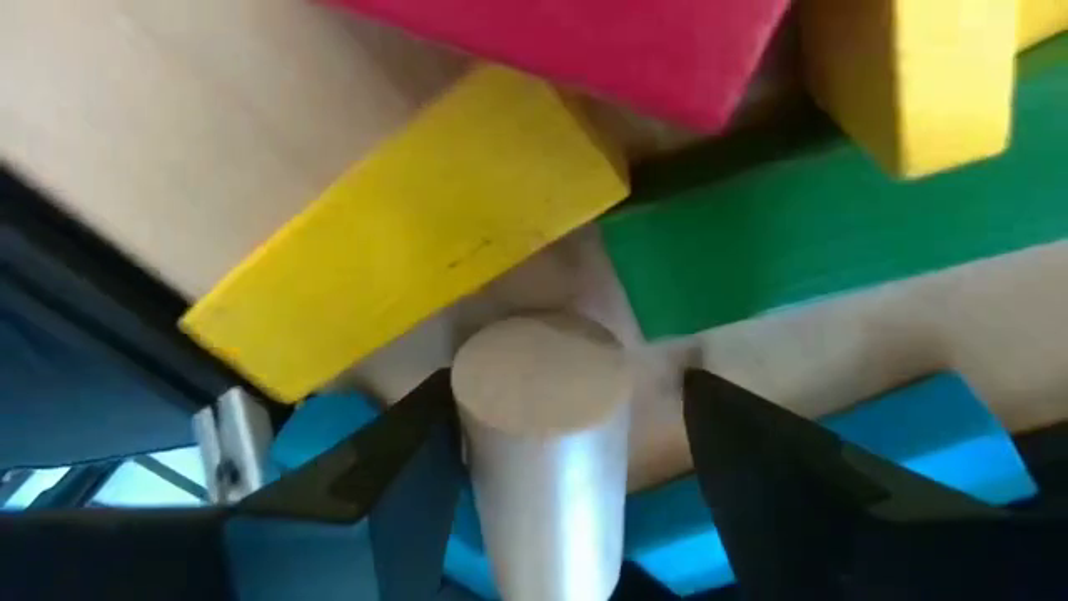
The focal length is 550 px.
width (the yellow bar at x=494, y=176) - 0.9 inches
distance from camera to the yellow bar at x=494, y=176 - 2.9 inches
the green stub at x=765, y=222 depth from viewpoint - 2.9 inches
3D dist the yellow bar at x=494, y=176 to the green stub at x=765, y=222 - 1.5 inches
